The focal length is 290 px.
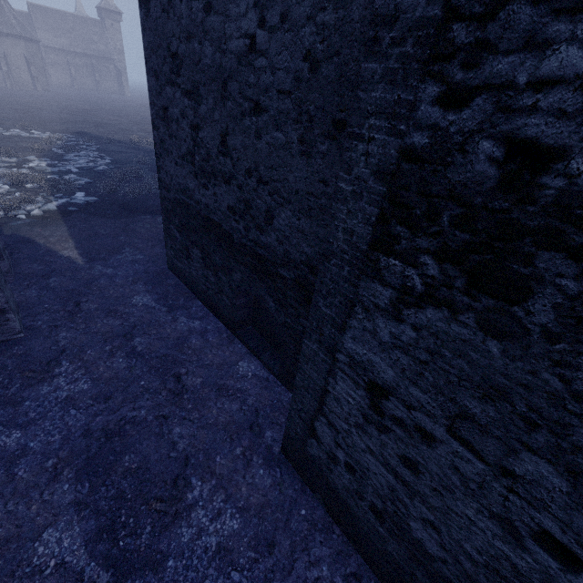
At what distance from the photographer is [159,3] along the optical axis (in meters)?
4.80

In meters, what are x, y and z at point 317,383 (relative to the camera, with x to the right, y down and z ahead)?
(0.29, 1.03, 3.26)

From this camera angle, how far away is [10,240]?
28.0 feet

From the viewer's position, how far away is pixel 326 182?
329cm

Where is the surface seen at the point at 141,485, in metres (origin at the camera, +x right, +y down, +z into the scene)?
(-1.98, 2.57, 3.85)

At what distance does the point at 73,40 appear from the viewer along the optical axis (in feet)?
197

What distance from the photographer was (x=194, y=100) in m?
4.81

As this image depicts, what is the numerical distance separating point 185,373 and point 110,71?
8723 centimetres

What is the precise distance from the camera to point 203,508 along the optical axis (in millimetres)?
3732

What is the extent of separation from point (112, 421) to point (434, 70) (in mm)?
5609

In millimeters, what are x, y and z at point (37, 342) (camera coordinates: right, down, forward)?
(-4841, 982, 5562)

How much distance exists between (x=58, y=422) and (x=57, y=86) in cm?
8535

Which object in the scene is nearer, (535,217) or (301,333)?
(535,217)

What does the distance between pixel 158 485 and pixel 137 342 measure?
9.41ft

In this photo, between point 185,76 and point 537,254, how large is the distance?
5619mm

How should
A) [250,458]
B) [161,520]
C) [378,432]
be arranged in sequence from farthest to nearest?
[250,458] → [161,520] → [378,432]

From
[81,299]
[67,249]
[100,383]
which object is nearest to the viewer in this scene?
[100,383]

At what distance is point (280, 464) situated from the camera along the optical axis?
431 centimetres

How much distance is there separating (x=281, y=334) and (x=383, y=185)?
4.06 metres

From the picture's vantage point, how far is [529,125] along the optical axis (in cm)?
138

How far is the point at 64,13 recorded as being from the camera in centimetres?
5897

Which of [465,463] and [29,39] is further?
[29,39]

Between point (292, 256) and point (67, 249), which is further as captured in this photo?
point (67, 249)
